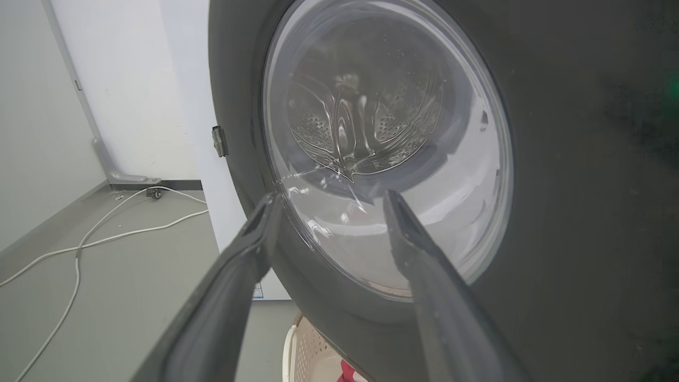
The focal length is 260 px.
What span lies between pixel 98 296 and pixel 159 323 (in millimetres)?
223

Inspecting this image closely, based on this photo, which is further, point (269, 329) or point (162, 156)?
point (162, 156)

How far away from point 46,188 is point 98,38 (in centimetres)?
53.4

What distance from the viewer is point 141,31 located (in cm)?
83.0

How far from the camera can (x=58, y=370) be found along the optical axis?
507 mm

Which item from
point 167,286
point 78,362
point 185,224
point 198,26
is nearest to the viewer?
point 198,26

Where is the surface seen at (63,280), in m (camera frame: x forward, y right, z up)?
(0.709, -0.783, -0.278)

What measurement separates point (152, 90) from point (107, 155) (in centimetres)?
37.6

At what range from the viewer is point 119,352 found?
548 mm

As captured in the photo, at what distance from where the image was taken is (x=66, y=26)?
2.688ft

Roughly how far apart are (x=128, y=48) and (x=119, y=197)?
0.611 m

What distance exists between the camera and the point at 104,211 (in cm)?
100.5

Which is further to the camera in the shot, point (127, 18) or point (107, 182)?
point (107, 182)

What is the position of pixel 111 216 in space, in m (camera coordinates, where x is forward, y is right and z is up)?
(0.985, -0.871, -0.125)

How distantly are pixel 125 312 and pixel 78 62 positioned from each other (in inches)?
34.60

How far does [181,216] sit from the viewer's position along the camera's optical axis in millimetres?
988

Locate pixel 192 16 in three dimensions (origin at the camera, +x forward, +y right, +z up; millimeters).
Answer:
(347, -197, 228)

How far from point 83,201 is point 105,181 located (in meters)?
0.112

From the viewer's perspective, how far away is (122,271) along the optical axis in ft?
2.459

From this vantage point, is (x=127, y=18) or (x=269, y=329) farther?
(x=127, y=18)

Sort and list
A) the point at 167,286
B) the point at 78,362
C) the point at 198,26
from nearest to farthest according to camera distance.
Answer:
the point at 198,26 → the point at 78,362 → the point at 167,286

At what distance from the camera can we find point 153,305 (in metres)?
0.657

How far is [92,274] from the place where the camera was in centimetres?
73.9
